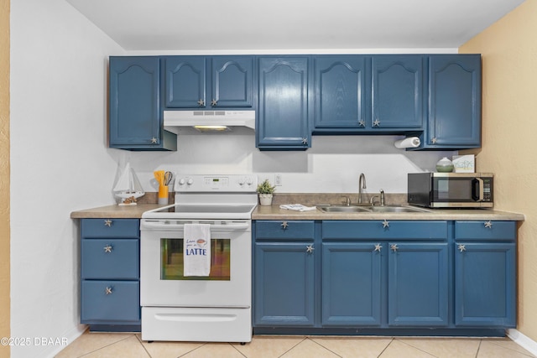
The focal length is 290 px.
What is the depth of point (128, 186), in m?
2.576
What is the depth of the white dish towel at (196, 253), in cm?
196.1
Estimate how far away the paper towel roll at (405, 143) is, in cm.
240.9
